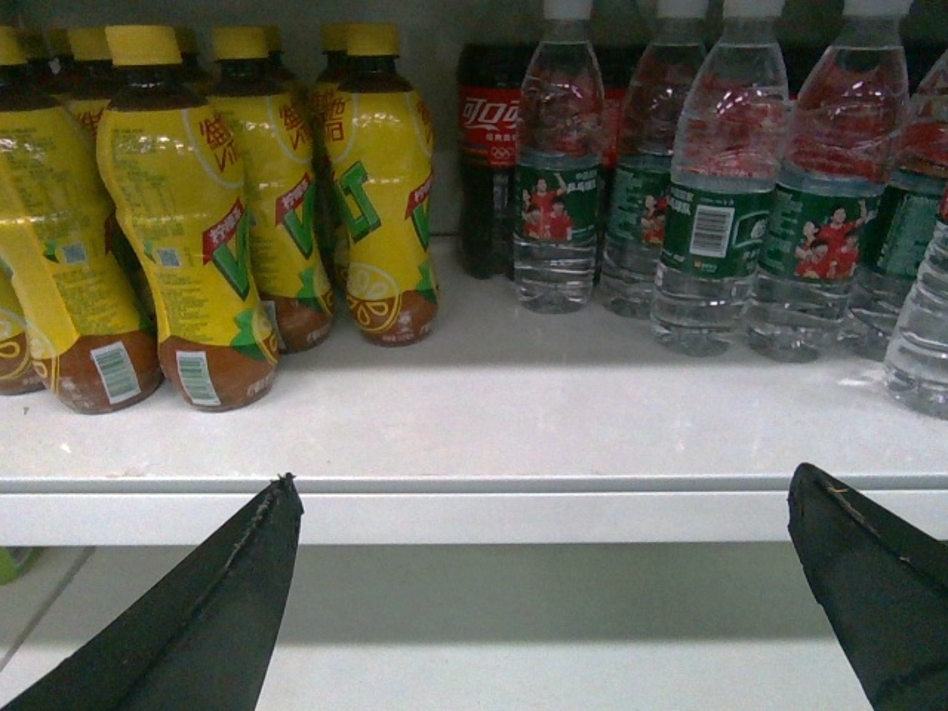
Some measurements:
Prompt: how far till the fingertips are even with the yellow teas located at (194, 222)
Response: 8.6 inches from the fingertips.

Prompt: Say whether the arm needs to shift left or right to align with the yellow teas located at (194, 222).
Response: Pretty sure it's left.

